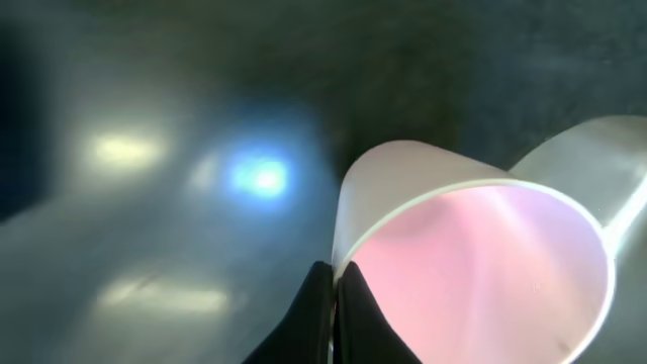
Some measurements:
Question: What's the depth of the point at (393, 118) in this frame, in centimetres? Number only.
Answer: 17.2

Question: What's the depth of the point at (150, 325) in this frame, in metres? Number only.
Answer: 0.196

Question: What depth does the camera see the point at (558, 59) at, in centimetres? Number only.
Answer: 17.6

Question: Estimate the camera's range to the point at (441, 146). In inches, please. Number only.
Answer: 7.3

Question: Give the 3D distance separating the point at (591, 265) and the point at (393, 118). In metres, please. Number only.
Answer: 0.102

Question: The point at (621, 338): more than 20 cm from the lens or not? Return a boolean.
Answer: true

